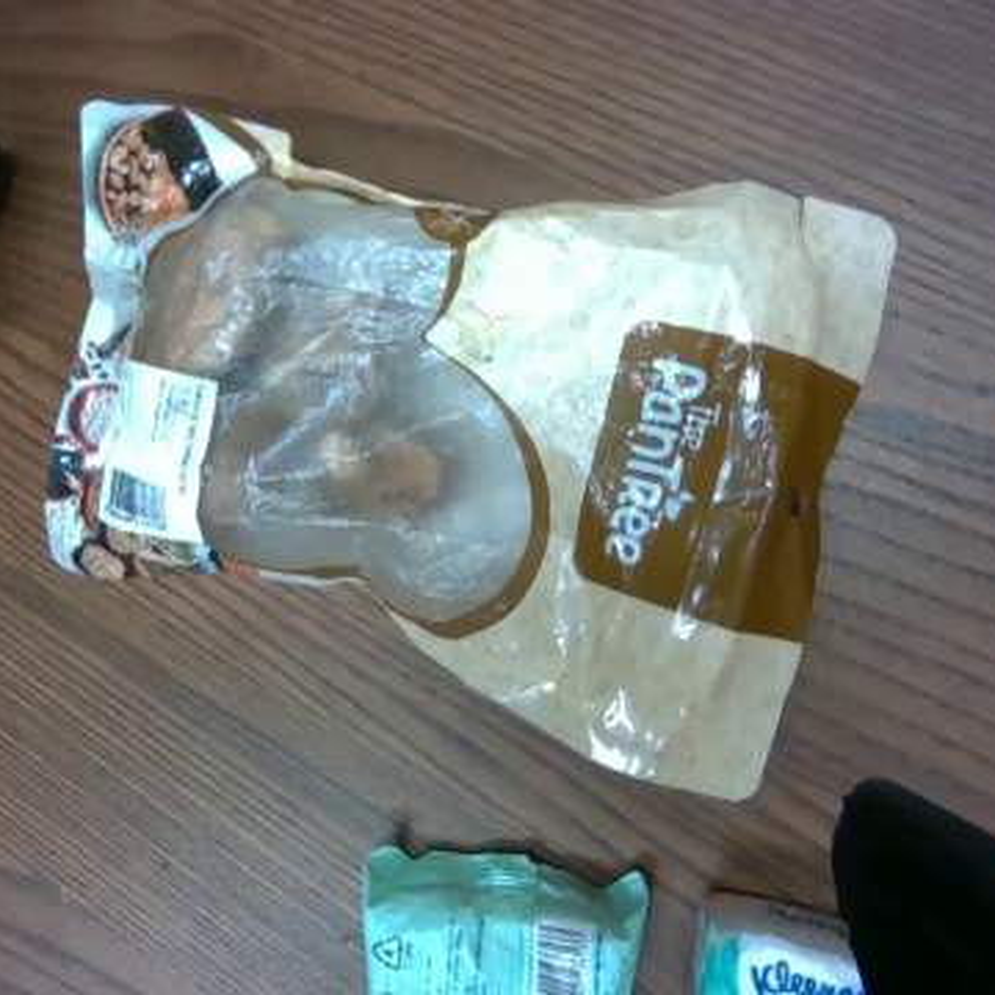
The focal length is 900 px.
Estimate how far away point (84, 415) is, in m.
0.269
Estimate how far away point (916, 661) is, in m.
0.236
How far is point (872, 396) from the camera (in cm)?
23.7
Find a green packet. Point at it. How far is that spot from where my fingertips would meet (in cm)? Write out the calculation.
Where the fingertips would meet: pixel (404, 823), depth ≈ 9.5 cm
Green packet: pixel (490, 924), depth ≈ 24.7 cm
Forward = object depth - fingertip depth = 24.7 - 9.5 = 15.2 cm
Right of the fingertips ≈ 2.3 cm
Down from the fingertips ≈ 8.4 cm
Total distance = √(forward² + right² + down²) = √(15.2² + 2.3² + 8.4²) = 17.5 cm
